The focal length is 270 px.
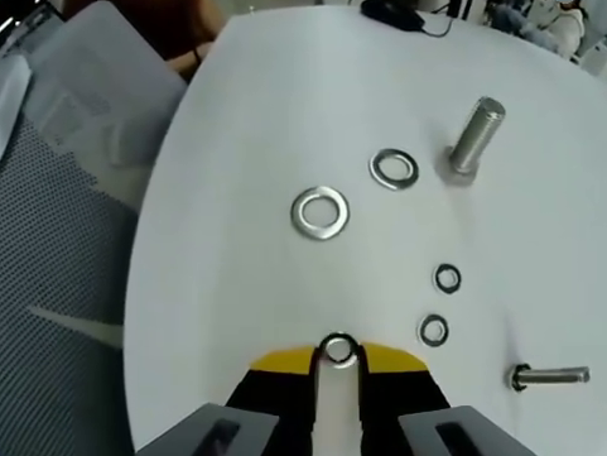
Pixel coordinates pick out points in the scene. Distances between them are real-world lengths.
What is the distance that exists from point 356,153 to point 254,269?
0.108 metres

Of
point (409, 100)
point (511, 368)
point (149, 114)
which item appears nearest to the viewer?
point (511, 368)

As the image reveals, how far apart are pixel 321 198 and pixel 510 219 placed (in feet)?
0.461

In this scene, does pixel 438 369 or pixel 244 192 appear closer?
pixel 438 369

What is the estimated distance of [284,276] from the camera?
5.98 inches

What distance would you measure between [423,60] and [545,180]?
7.60 inches

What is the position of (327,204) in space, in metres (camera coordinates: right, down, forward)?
(0.015, -0.015, 0.170)

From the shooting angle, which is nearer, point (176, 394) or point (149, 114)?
point (176, 394)

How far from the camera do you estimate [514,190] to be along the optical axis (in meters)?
0.163

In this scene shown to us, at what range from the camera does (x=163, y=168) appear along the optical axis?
0.199 metres

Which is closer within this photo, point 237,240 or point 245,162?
point 237,240

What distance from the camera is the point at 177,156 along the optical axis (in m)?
0.203

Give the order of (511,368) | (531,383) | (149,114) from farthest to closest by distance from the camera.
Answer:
(149,114)
(511,368)
(531,383)

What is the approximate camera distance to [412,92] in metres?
0.217

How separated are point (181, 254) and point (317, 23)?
0.356 meters

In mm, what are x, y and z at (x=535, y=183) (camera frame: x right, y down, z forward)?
(198, -39, 164)

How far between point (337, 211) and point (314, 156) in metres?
0.049

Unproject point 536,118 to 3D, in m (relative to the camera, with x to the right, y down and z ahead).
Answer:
(0.266, -0.130, 0.202)

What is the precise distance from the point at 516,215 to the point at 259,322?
0.194m

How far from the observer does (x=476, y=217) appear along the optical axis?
0.156 metres

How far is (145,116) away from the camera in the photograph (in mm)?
230

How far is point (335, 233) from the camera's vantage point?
160mm

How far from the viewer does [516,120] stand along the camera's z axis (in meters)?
0.199
